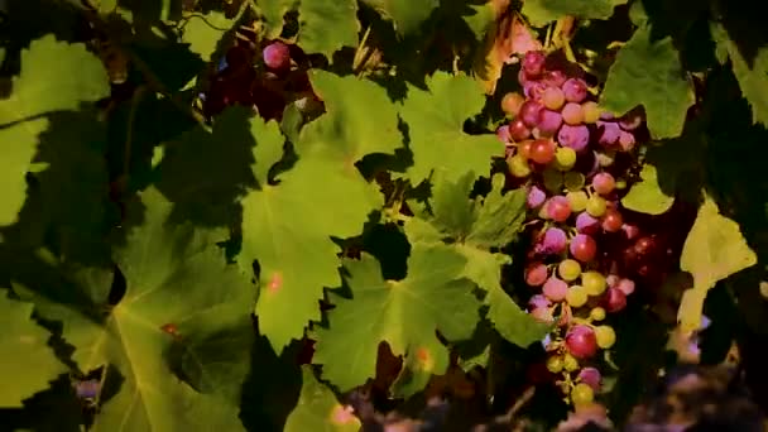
Input: How long is the grape bunch @ (572, 212) physically? (Unit: cm) Roughly is fine. Just the number.
Output: 22
Input: Q: distance between the grape leaf @ (291, 231) and the grape bunch @ (572, 212)? (Unit: cm) Roughly is fine. Just the number.
Output: 20
